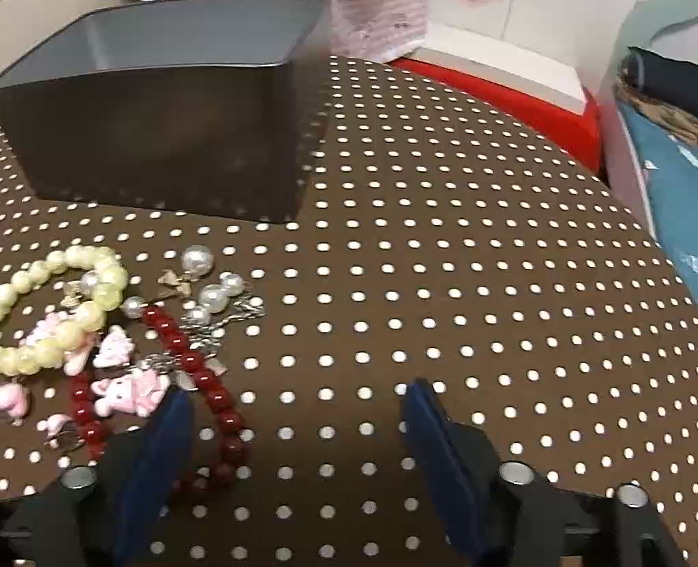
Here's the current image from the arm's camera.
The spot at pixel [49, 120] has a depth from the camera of 13 centimeters.
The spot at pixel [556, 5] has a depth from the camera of 104 centimeters.
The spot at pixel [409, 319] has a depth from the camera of 15 centimeters.
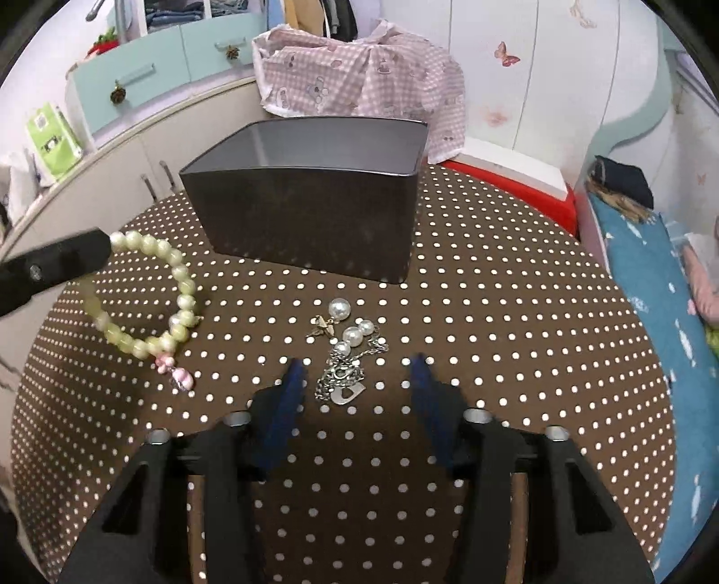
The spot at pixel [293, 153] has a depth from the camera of 13 centimeters.
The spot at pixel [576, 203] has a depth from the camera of 96 centimeters.
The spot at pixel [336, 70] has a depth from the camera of 58 centimeters.
